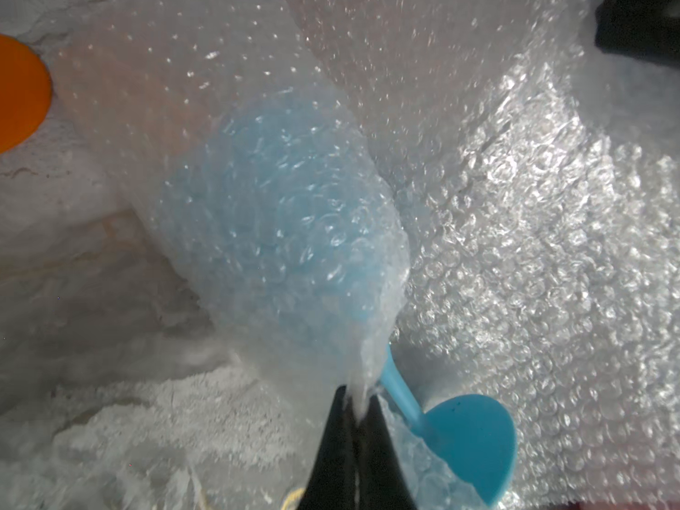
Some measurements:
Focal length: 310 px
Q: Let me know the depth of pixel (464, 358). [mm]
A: 159
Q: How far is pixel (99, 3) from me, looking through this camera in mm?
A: 192
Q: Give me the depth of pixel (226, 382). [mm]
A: 172
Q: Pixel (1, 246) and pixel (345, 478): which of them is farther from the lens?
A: pixel (1, 246)
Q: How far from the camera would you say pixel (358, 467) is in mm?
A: 68
